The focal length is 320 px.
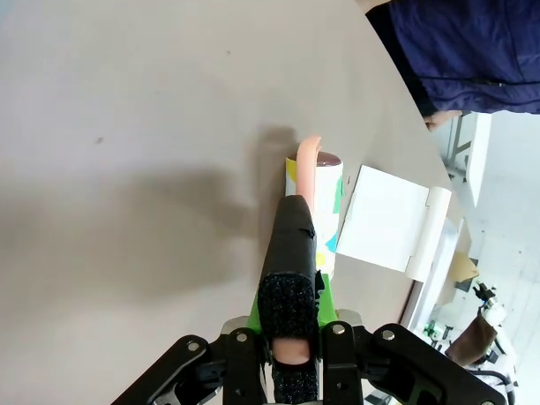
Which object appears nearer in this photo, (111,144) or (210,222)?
(111,144)

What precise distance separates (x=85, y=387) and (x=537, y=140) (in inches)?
142.63

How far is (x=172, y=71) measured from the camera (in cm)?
16.2

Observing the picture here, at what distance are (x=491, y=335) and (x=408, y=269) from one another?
669 millimetres

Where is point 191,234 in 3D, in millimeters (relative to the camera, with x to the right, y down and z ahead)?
(-50, 20, 198)

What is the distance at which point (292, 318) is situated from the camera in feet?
0.341

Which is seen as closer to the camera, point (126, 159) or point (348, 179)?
point (126, 159)

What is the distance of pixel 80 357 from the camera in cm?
15.3

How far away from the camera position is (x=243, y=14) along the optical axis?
0.186 metres

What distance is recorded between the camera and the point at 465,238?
2219 mm

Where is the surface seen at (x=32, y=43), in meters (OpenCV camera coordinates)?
(-0.109, -0.074, 0.104)

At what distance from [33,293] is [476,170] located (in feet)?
5.380

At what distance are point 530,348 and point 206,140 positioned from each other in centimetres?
429.4

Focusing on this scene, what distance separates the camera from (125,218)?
162mm

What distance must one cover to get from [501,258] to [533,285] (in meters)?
0.557

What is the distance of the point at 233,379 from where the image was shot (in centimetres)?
8.3

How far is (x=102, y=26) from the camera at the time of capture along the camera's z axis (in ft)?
0.416

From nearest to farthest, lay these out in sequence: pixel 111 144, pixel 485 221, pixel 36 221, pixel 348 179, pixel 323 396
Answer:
1. pixel 323 396
2. pixel 36 221
3. pixel 111 144
4. pixel 348 179
5. pixel 485 221

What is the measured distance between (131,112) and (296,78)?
0.439ft

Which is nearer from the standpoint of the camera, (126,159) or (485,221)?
(126,159)

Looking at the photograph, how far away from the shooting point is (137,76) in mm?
149

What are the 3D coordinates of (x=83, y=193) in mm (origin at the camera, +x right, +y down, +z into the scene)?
(-94, -5, 142)

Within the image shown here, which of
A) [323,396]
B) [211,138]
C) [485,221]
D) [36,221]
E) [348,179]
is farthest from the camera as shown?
[485,221]
